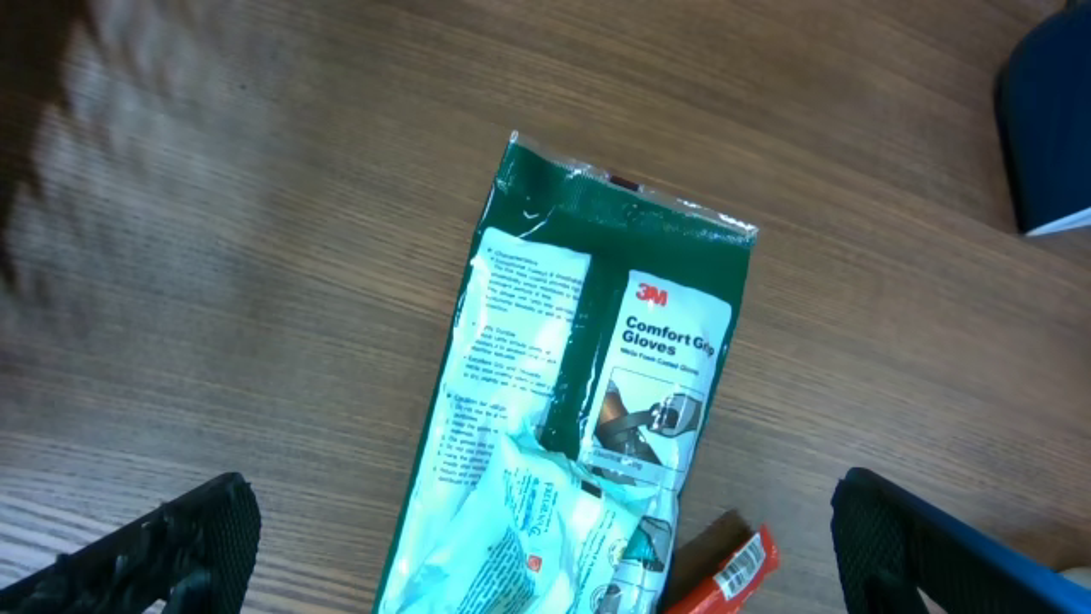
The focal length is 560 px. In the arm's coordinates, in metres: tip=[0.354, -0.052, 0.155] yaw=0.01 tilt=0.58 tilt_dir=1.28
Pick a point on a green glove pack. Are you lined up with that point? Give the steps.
Green glove pack: pixel (588, 446)
Spot straight below the gripper: (479, 417)
Offset right in the picture ≈ 0.050 m
Offset up in the picture ≈ -0.013 m
Picture right, in the arm's axes = (cos(yaw), sin(yaw)) = (cos(0.01), sin(0.01)) = (1.000, 0.010)
Picture up, in the arm's axes = (-sin(yaw), cos(yaw)) = (-0.010, 1.000)
Move = offset right · picture right + offset up · picture up = 0.050 · (1.000, 0.010) + (-0.013) · (-0.010, 1.000) = (0.050, -0.012) m
Goal = tip + move = (0.354, -0.052) + (0.050, -0.012) = (0.404, -0.064) m
Length of the move = √(0.050² + (-0.012)²) = 0.051 m
Lined up (within 0.02 m)? 0.051 ≥ 0.02, so no
